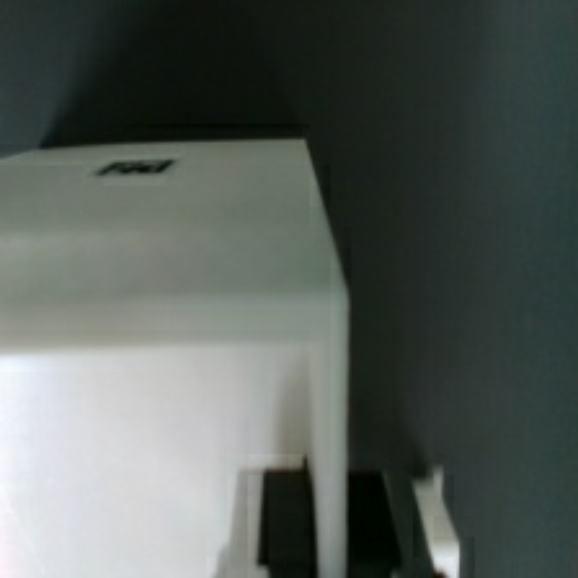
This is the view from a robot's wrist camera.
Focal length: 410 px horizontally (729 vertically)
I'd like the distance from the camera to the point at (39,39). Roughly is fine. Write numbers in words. One hundred sixty-five millimetres.
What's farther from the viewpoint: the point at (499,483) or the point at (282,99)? The point at (499,483).
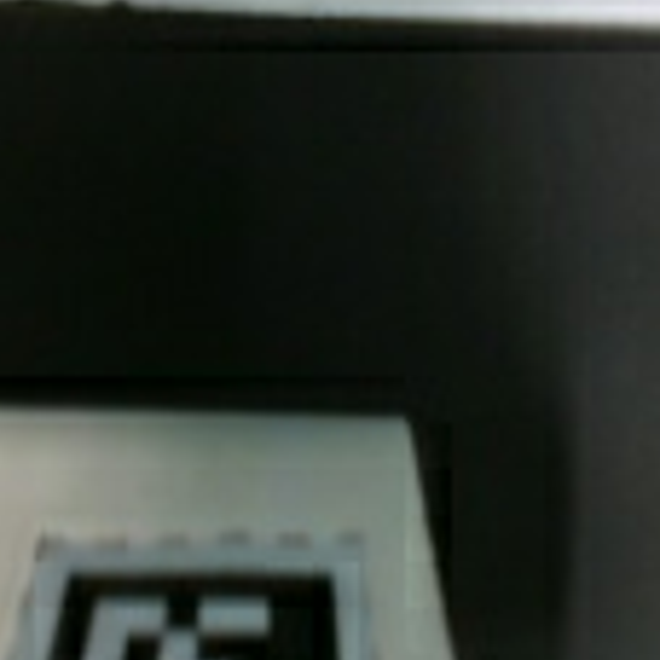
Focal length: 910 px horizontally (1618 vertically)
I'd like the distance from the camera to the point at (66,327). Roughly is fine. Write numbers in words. Eighty-eight millimetres.
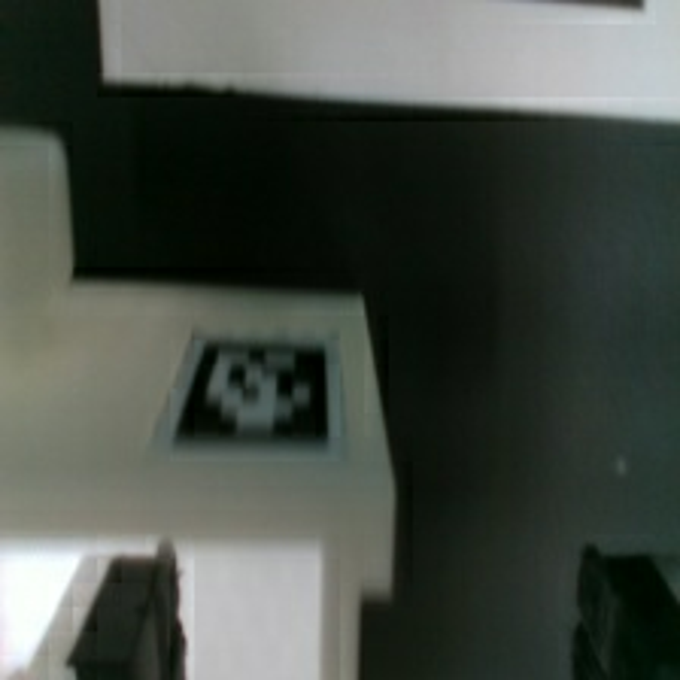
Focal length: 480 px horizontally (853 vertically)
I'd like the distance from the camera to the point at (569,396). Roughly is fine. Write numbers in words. One hundred fourteen millimetres.
